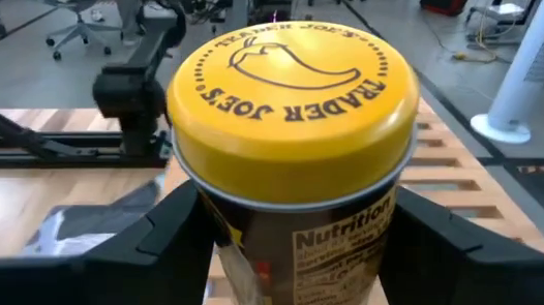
What's the range from the camera to the cap at (293, 93)?
Answer:
2.2 in
Find the true width of the cap at (293, 93).
Answer:
1.7 in
